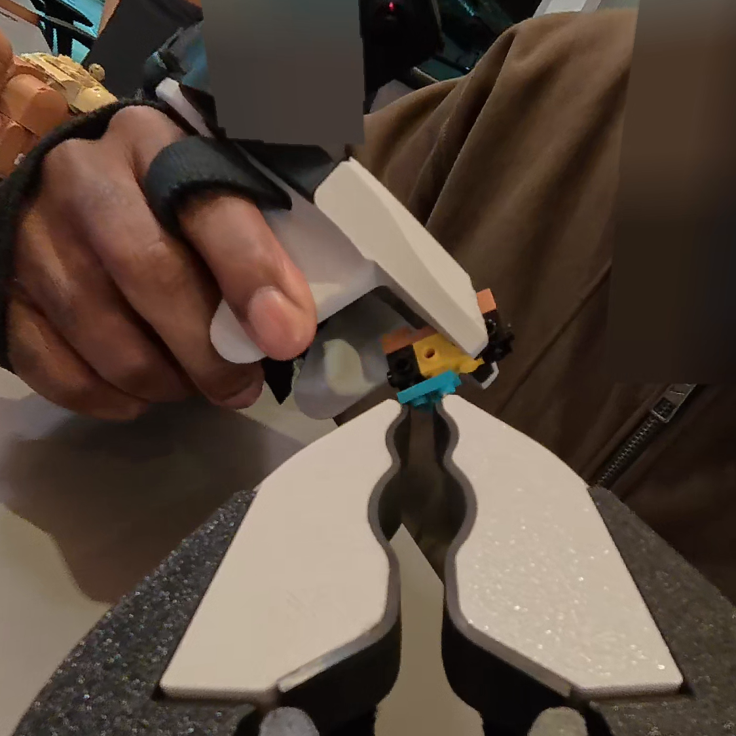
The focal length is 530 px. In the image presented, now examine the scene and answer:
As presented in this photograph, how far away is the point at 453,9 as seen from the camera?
488.9 centimetres

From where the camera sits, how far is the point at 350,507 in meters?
0.089

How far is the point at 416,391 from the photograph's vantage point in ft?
0.445

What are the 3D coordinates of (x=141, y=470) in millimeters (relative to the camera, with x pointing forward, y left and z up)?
(230, 93, -47)

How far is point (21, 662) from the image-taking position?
145 mm

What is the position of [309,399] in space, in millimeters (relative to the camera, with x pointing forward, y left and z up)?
(183, 18, -13)

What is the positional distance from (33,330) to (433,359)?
12.0 cm

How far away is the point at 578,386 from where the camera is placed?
0.864 feet

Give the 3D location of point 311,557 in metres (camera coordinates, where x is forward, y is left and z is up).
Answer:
(0.079, 0.008, -0.030)

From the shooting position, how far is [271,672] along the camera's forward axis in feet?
0.203

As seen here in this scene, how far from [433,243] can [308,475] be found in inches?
2.71

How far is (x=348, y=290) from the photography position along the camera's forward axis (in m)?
0.138

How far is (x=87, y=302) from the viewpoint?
0.165 metres

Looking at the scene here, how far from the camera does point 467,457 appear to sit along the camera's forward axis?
0.100m
